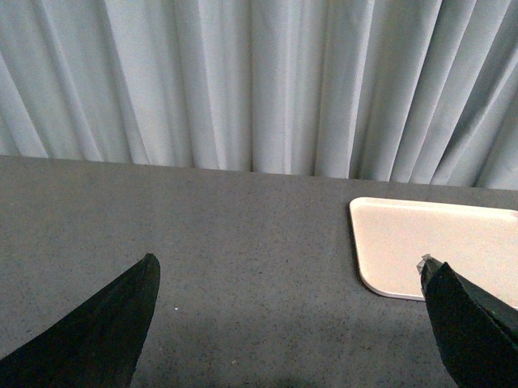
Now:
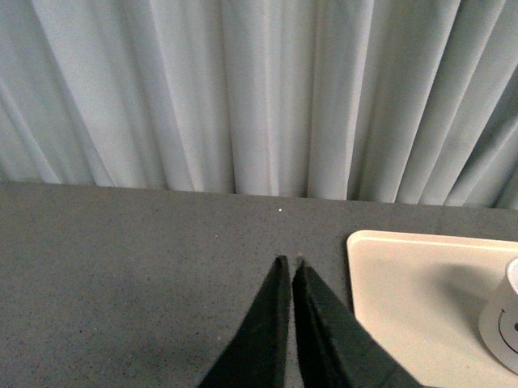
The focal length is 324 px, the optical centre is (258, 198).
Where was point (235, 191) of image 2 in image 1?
[252, 170]
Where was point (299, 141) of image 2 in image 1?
[310, 126]
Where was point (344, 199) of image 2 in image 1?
[346, 177]
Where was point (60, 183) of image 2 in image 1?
[101, 160]
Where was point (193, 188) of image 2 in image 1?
[218, 167]
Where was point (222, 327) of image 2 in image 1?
[252, 260]
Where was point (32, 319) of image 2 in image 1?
[101, 253]
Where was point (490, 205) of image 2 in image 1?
[469, 185]
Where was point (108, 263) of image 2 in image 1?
[154, 218]
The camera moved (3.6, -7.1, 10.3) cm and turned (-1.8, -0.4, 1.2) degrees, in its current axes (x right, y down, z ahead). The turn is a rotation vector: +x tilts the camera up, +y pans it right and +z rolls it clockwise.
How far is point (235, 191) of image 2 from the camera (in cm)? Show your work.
In image 1: (252, 170)
Lens distortion: small
Corrected for the turn = (252, 170) rotated by (1.8, 0.4, -1.2) degrees = (254, 160)
Disparity in y = 160 - 191 = -31 px
Pixels from centre = 160 - 198 = -38 px
Depth = (focal length * move down - pixels from centre * move ahead) / disparity = (324 * (-7.1) - (-38) * 10.3) / (-31) = (-2300.4 - (-391.4)) / (-31) = -1909 / (-31) = 61.6 cm
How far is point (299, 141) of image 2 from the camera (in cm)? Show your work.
In image 1: (310, 126)
Lens distortion: small
Corrected for the turn = (310, 126) rotated by (1.8, 0.4, -1.2) degrees = (311, 114)
Disparity in y = 114 - 141 = -27 px
Pixels from centre = 114 - 198 = -84 px
Depth = (focal length * move down - pixels from centre * move ahead) / disparity = (324 * (-7.1) - (-84) * 10.3) / (-27) = (-2300.4 - (-865.2)) / (-27) = -1435.2 / (-27) = 53.2 cm
